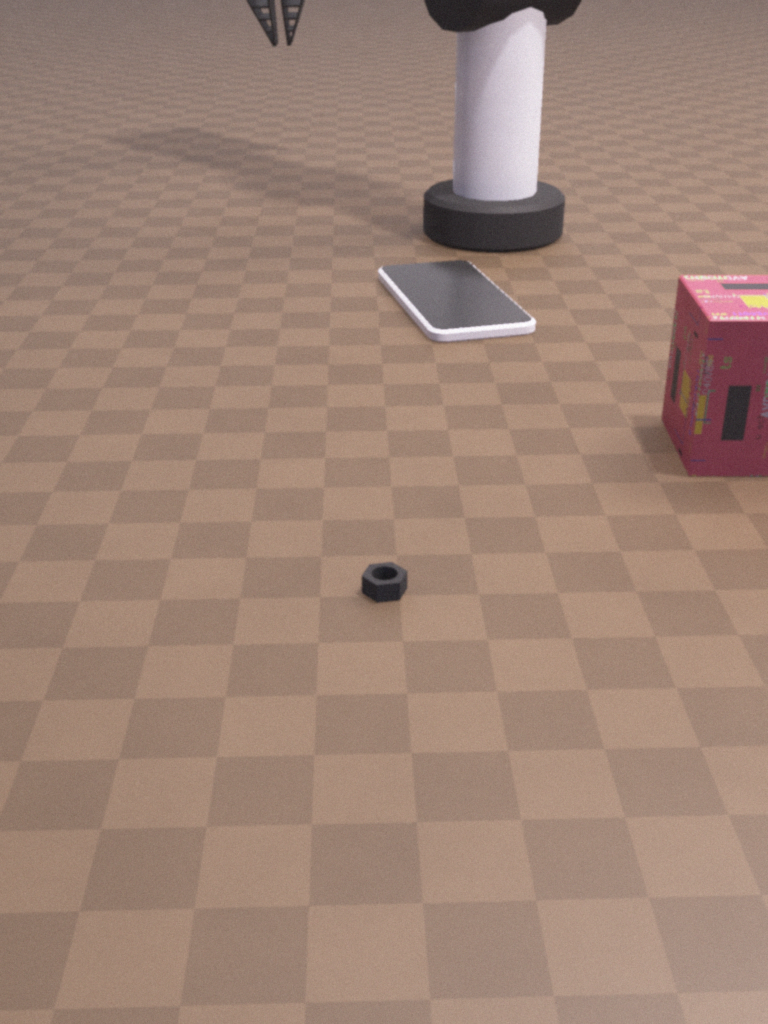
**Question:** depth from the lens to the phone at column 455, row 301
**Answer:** approx. 0.756 m

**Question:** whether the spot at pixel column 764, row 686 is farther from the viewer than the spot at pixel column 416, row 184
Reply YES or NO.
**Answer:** NO

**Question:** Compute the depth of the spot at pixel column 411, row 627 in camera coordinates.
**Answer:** approx. 0.440 m

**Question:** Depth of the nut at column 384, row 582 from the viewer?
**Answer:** approx. 0.452 m

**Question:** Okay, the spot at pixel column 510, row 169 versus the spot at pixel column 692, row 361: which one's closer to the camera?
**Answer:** the spot at pixel column 692, row 361

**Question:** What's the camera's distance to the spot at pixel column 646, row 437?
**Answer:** approx. 0.590 m

